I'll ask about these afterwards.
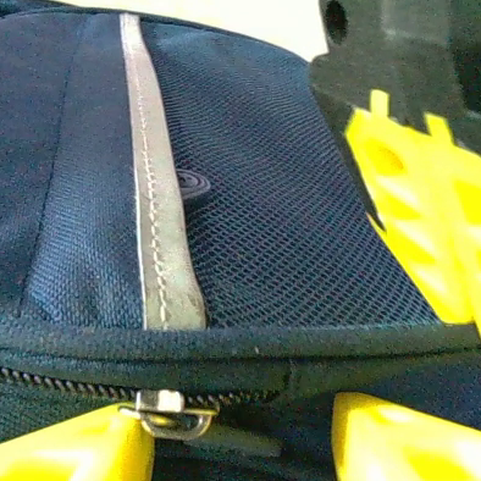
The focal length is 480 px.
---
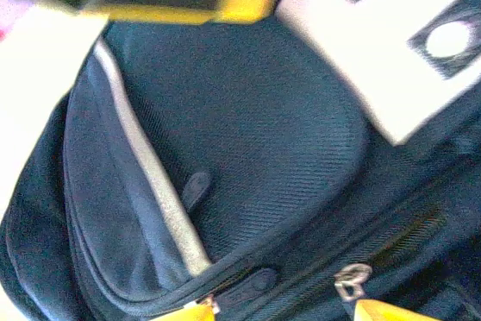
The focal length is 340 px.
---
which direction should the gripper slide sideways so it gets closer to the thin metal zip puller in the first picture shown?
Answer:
left
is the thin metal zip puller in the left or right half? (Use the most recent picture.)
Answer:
right
